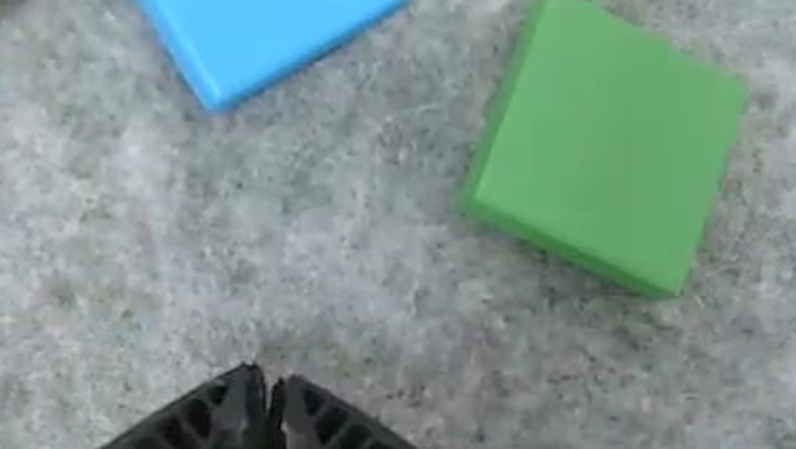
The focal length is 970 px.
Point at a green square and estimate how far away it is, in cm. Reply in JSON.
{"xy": [609, 139], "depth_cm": 14.3}
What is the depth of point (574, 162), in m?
0.14
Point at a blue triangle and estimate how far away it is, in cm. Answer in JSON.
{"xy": [238, 7], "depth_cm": 13.5}
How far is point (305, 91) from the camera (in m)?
0.14
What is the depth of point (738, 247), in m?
0.16
